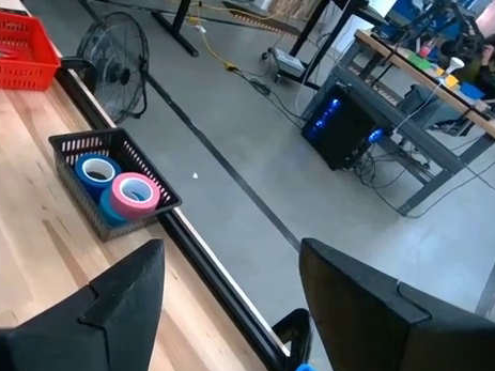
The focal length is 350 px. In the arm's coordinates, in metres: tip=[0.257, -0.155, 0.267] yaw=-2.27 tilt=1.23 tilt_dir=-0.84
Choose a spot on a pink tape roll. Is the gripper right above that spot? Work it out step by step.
Pink tape roll: at (135, 197)
Spot straight below the gripper: below the picture
Offset right in the picture ≈ -0.013 m
Offset up in the picture ≈ 0.264 m
Picture right, in the arm's axes = (cos(yaw), sin(yaw)) = (cos(-2.27), sin(-2.27)) = (-0.644, -0.765)
Picture up, in the arm's axes = (-sin(yaw), cos(yaw)) = (0.765, -0.644)
Move = offset right * picture right + offset up * picture up = -0.013 * (-0.644, -0.765) + 0.264 * (0.765, -0.644) = (0.210, -0.160) m
Target = tip + move = (0.257, -0.155) + (0.210, -0.160) = (0.467, -0.315) m
Length of the move = sqrt(0.210^2 + (-0.160)^2) = 0.264 m
Lined up (within 0.02 m)? 0.264 >= 0.02, so no
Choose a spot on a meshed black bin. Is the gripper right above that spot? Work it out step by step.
Meshed black bin: at (110, 143)
Spot straight below the gripper: below the picture
Offset right in the picture ≈ -0.064 m
Offset up in the picture ≈ 0.356 m
Picture right, in the arm's axes = (cos(yaw), sin(yaw)) = (cos(-2.27), sin(-2.27)) = (-0.644, -0.765)
Picture up, in the arm's axes = (-sin(yaw), cos(yaw)) = (0.765, -0.644)
Move = offset right * picture right + offset up * picture up = -0.064 * (-0.644, -0.765) + 0.356 * (0.765, -0.644) = (0.314, -0.180) m
Target = tip + move = (0.257, -0.155) + (0.314, -0.180) = (0.571, -0.335) m
Length of the move = sqrt(0.314^2 + (-0.180)^2) = 0.362 m
Lined up (within 0.02 m)? 0.362 >= 0.02, so no
